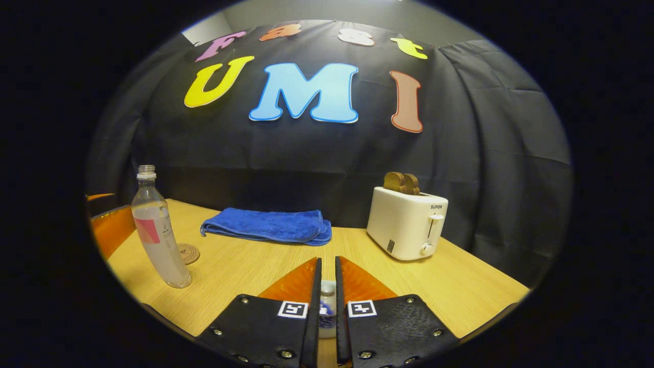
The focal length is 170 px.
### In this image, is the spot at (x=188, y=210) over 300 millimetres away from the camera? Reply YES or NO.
YES

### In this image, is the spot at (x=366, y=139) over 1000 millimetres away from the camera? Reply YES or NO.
NO

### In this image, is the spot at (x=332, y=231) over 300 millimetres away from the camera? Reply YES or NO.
YES

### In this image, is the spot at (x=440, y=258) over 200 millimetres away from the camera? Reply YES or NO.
YES

